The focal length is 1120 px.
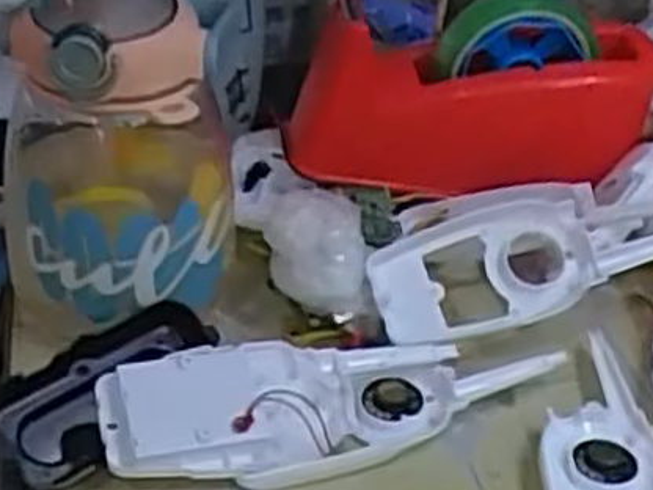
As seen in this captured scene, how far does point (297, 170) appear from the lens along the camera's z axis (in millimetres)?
641

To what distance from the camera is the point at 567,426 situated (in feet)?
1.653

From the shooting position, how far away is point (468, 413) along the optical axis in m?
0.515

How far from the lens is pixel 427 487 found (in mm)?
485

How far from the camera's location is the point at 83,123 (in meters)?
0.572

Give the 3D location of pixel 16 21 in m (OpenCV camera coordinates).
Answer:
(-0.142, -0.103, 0.514)

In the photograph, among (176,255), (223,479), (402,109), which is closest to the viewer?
(223,479)

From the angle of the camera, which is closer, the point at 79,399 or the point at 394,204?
the point at 79,399

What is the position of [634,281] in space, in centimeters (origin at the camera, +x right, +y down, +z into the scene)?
(16.6, 2.0, 60.0)

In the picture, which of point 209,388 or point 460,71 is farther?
point 460,71

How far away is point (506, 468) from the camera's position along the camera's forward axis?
0.497 m

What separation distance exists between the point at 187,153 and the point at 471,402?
0.625 ft

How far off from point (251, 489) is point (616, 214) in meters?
0.235

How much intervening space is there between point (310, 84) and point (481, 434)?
220mm

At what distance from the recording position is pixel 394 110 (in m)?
0.616

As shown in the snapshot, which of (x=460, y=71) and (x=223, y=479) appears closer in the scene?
(x=223, y=479)

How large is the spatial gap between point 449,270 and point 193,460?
0.199m

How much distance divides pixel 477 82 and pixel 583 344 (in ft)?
0.497

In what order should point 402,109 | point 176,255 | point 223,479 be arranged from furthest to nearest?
point 402,109
point 176,255
point 223,479

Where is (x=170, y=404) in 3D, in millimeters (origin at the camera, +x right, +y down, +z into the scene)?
(-66, 67, 473)

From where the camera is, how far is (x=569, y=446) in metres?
0.498

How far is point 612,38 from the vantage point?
0.625 m

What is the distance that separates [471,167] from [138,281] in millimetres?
229
